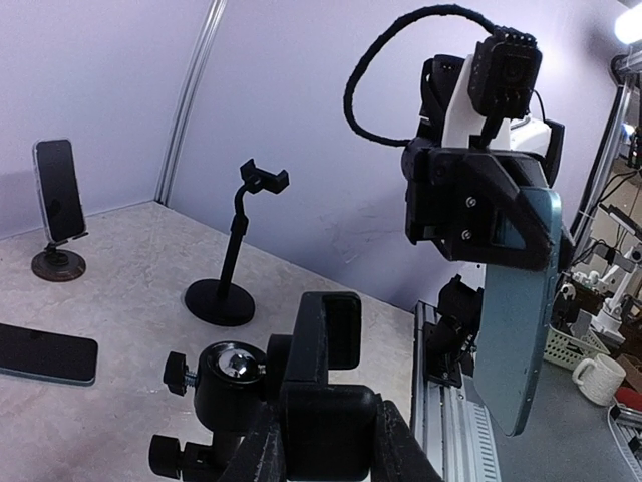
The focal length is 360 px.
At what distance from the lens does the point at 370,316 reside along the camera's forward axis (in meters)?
0.676

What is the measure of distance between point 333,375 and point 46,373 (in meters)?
0.365

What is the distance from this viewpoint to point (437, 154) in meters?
0.198

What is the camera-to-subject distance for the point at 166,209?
2.726 feet

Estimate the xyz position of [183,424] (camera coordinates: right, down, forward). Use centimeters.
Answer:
(-14.1, 18.5, 30.9)

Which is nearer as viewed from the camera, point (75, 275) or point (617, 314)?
point (75, 275)

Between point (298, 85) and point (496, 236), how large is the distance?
69.9 cm

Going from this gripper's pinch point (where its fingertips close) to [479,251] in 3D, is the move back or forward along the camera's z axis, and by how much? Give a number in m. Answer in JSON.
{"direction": "forward", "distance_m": 0.098}

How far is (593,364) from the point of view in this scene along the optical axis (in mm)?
590

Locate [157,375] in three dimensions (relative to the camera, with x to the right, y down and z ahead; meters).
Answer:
(-0.188, 0.152, 0.356)

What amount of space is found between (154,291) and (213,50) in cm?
64.7

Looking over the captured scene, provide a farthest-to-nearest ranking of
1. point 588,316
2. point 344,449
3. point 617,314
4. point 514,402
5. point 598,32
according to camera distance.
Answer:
1. point 617,314
2. point 588,316
3. point 598,32
4. point 514,402
5. point 344,449

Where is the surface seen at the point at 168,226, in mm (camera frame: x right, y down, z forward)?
(-344, -34, 741)

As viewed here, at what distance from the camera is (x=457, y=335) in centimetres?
57.4

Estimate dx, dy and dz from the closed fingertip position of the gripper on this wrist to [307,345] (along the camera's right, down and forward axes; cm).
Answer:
(-0.6, -1.9, 1.2)

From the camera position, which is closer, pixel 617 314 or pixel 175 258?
pixel 175 258

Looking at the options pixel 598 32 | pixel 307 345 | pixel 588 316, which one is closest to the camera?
pixel 307 345

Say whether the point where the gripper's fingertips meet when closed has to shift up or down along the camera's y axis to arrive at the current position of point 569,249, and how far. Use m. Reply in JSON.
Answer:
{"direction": "up", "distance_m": 0.047}

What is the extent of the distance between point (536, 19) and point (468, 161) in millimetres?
741

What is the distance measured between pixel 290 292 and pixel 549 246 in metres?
0.550

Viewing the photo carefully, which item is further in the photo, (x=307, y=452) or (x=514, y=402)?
(x=514, y=402)

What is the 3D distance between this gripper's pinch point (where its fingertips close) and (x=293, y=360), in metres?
0.019

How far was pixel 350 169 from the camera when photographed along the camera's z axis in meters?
0.787

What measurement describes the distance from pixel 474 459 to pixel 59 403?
48.8 cm

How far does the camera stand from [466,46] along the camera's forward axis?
25.91 inches

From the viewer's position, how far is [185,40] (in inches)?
28.85

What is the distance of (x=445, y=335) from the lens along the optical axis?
58.5cm
